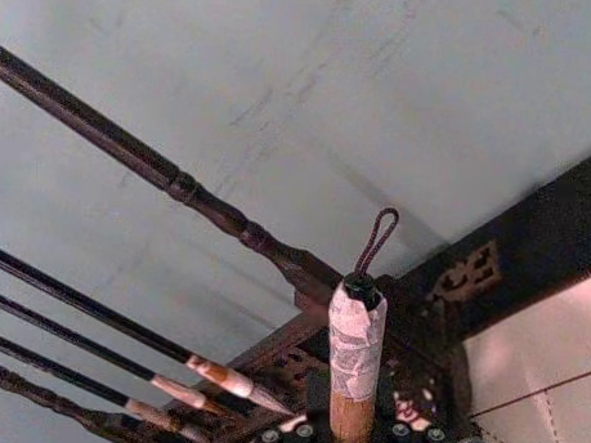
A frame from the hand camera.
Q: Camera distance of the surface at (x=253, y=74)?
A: 32.6 cm
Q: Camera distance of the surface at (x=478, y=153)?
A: 34.2 cm
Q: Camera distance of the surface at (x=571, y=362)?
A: 25.1 cm
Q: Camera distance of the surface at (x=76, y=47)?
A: 33.1 cm
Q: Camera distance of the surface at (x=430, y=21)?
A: 28.8 cm
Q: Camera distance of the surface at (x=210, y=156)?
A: 37.7 cm
